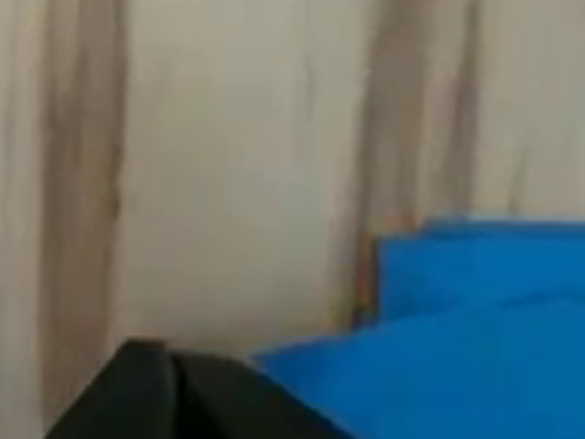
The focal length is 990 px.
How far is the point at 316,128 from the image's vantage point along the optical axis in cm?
10.6

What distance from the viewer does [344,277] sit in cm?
10.7

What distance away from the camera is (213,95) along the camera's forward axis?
0.343 ft

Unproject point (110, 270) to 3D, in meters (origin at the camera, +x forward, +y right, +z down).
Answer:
(0.103, -0.019, 0.005)

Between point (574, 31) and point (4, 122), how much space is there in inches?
2.37

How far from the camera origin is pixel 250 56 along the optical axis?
10.5 cm

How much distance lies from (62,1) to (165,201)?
2.4cm

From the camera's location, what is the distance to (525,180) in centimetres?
11.0

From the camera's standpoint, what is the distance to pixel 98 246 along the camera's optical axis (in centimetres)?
10.3

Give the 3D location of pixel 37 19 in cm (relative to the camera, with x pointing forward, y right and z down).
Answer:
(10.1, -2.7, -2.1)

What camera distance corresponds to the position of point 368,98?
0.351 feet

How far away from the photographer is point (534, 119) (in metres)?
0.110

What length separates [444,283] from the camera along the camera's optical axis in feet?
0.355

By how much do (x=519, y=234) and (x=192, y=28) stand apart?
1.59 inches

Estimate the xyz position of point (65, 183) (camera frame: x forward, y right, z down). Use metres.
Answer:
(0.102, -0.024, -0.004)

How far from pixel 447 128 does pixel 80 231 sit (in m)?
0.040

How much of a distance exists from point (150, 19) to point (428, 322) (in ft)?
0.142
